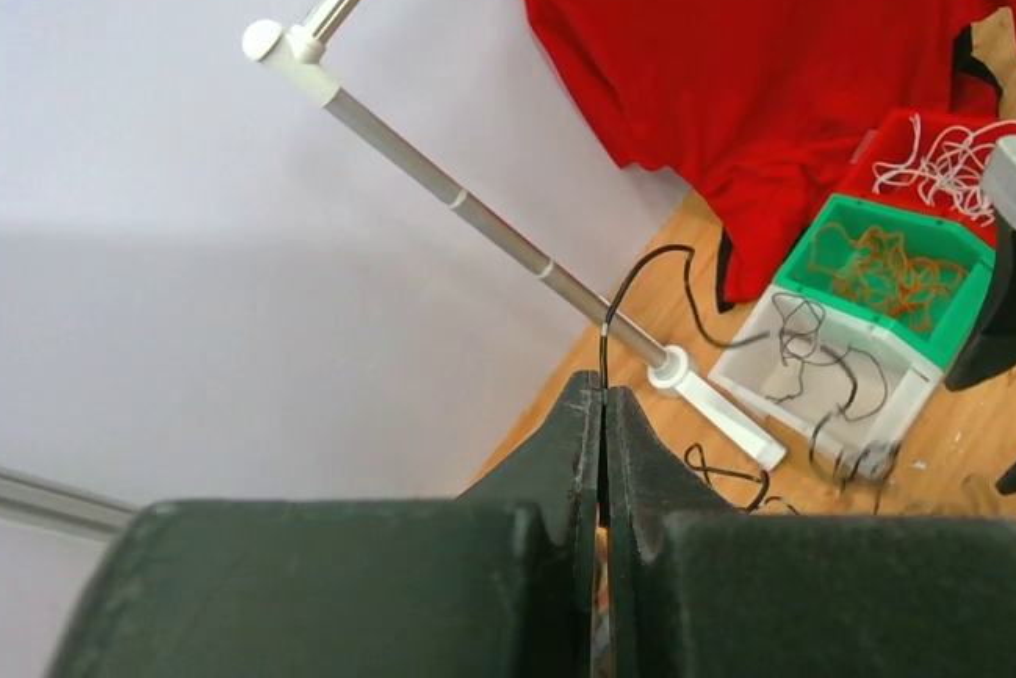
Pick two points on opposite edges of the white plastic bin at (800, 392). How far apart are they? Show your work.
Physical size ≈ 18.3 cm
Edges: (745, 323), (908, 425)
Apparent size = √((908 − 745)² + (425 − 323)²) = 192 px
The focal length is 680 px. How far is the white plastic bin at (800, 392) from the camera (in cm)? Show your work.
Depth = focal length × physical size ÷ apparent size = 680 × 18.3 ÷ 192 = 64.8 cm
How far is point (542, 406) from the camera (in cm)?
94.0
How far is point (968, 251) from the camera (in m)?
0.629
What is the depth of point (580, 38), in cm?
75.1
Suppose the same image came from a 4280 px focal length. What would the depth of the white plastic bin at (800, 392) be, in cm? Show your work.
Depth = focal length × physical size ÷ apparent size = 4280 × 18.3 ÷ 192 = 407.9 cm
